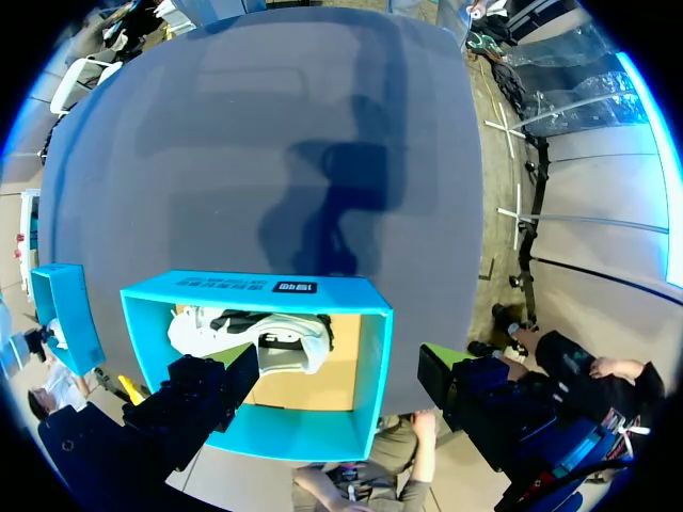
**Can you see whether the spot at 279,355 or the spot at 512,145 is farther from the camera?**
the spot at 512,145

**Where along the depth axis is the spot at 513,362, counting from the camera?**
1.049 m

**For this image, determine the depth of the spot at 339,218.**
0.353 m

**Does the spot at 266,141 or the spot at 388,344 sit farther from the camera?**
the spot at 266,141

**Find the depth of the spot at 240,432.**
0.307 m

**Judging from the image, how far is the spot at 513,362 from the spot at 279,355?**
1.540 m

